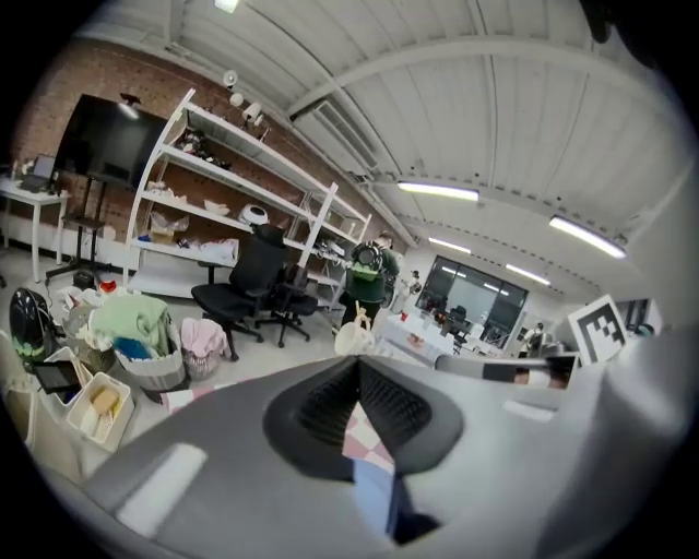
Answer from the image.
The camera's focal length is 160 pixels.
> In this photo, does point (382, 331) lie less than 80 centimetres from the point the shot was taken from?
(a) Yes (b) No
b
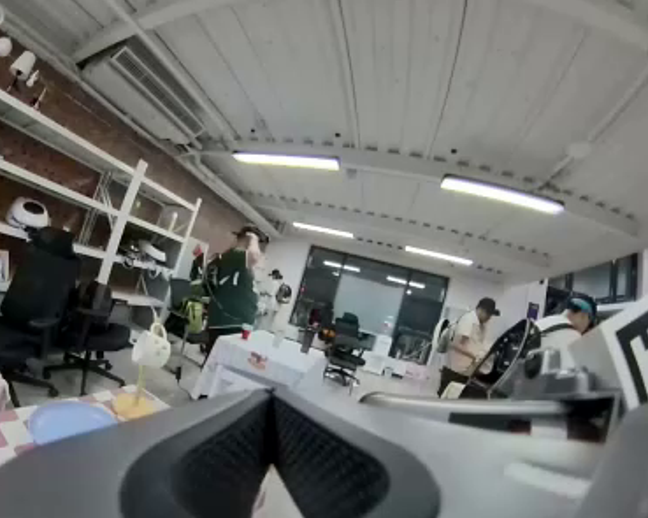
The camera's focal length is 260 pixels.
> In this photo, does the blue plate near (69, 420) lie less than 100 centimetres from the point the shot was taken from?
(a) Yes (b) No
a
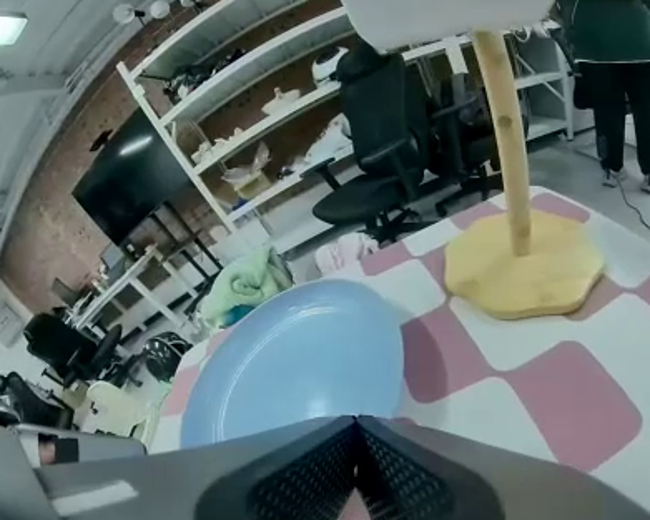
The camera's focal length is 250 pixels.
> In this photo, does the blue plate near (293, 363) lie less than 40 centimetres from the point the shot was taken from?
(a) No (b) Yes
b
